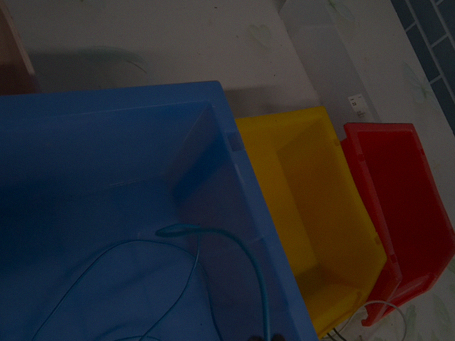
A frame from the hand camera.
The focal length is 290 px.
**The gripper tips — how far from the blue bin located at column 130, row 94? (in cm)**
12.0 cm

